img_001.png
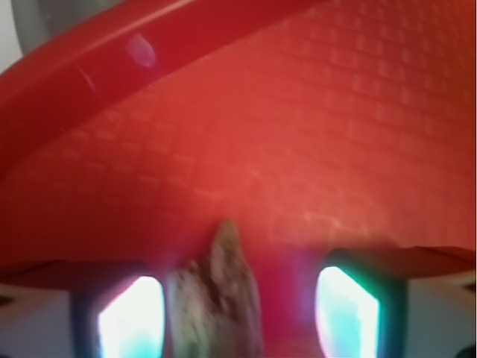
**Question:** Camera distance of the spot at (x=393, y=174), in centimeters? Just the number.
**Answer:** 8.0

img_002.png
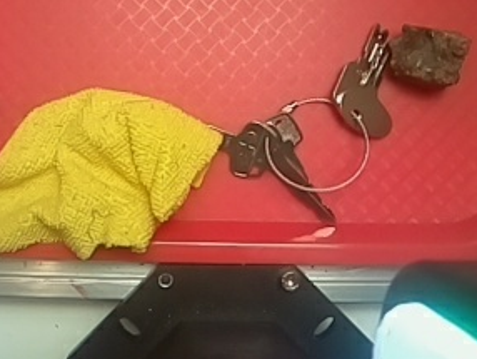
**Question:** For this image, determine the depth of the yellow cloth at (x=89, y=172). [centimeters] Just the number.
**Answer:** 25.7

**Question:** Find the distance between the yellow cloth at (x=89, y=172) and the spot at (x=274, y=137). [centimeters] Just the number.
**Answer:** 9.4

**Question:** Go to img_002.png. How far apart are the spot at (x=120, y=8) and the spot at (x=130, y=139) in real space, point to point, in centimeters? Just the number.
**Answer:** 7.2

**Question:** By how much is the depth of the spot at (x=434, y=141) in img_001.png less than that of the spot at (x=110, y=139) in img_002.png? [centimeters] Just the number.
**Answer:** 17.3

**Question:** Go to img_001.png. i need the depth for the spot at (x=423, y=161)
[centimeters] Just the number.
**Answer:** 8.1

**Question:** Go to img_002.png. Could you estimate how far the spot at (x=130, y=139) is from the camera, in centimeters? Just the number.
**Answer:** 26.0

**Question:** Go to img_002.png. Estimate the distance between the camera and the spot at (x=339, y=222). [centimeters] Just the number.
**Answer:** 29.3

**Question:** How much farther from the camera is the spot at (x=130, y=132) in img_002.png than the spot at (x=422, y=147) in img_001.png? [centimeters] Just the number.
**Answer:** 17.8

